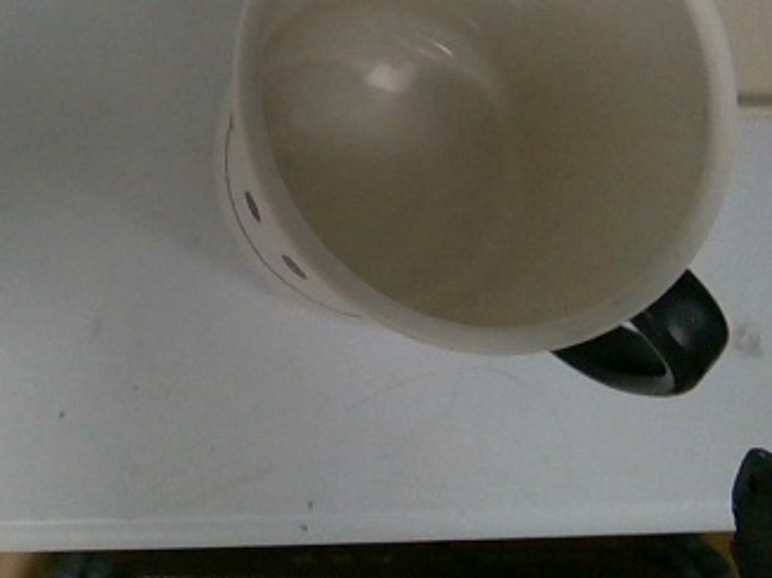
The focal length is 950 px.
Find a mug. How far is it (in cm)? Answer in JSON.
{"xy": [481, 107], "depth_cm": 25.5}
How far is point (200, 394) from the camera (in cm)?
24.0
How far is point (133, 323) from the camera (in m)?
0.240
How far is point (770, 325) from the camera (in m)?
0.264
